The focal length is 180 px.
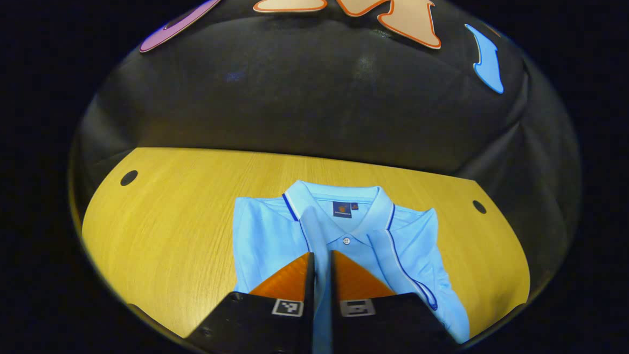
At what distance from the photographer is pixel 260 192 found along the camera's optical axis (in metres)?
0.23

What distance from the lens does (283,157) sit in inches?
12.15

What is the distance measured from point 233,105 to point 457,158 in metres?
0.53

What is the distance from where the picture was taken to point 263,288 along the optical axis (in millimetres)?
80

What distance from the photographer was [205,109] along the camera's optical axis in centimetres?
24.0

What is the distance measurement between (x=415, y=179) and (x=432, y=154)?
0.09 metres

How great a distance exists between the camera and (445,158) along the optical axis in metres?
0.34

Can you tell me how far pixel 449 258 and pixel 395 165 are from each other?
0.812 ft

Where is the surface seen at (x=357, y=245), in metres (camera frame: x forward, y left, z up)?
(0.172, -0.047, -0.086)

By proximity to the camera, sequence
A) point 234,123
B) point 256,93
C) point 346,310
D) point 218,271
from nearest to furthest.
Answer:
point 346,310 → point 218,271 → point 256,93 → point 234,123

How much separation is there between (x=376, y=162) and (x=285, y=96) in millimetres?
228

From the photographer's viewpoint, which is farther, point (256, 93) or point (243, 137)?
point (243, 137)

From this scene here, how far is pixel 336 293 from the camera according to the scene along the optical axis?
0.256ft

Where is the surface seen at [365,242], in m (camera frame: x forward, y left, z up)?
(0.174, -0.056, -0.083)

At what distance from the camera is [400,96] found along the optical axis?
235 millimetres

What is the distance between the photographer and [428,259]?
148 millimetres

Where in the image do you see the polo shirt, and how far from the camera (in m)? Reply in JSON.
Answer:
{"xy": [261, 241], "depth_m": 0.164}

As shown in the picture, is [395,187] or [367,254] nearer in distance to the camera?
[367,254]
